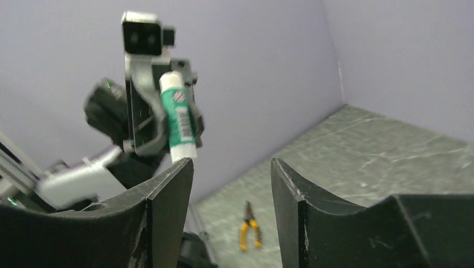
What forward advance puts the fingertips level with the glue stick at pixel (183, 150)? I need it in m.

about 0.025 meters

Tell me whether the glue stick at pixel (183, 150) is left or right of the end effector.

left

